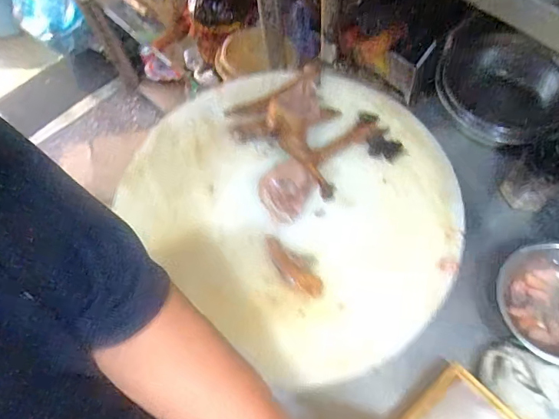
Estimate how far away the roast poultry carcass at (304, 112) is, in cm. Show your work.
Edges: (261, 198), (385, 129)
Physical size: about 19.9 cm
Size in pixels = sqrt((385 - 261)^2 + (198 - 129)^2) = 142 px
Focal length: about 430 px
Distance from the camera = focal length * physical size / size in pixels = 430 * 19.9 / 142 = 60.3 cm
